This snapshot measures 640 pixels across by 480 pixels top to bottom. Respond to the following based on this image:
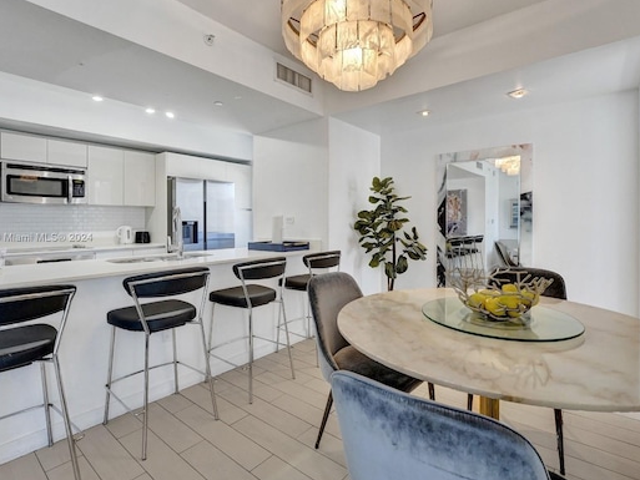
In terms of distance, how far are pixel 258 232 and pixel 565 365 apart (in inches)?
143

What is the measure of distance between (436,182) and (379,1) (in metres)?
2.75

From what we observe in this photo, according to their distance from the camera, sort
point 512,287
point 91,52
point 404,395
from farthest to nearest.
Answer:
point 91,52 > point 512,287 > point 404,395

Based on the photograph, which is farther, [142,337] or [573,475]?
[142,337]

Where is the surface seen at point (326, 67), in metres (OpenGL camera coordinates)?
(0.04, 1.00, -2.05)

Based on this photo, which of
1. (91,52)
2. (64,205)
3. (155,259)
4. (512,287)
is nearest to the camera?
(512,287)

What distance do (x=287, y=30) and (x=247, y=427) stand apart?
2.28 m

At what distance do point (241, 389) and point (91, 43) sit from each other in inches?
97.1

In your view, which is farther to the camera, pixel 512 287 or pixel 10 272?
pixel 10 272

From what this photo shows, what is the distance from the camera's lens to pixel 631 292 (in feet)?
9.73

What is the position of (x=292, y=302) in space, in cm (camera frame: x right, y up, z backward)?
(-27, -63, -362)

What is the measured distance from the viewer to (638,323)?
4.57 ft

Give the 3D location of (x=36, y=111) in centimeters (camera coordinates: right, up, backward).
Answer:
(-293, 133, -378)

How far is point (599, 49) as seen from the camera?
87.3 inches

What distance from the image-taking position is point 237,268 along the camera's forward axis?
2434 mm

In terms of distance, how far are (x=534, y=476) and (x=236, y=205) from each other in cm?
528

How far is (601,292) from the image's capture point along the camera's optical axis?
3.10 meters

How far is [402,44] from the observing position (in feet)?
6.47

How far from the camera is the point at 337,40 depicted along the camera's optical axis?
70.3 inches

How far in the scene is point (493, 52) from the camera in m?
2.56

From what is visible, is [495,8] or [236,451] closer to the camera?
[236,451]

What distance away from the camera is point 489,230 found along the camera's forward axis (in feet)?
12.2

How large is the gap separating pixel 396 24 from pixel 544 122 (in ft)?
7.96
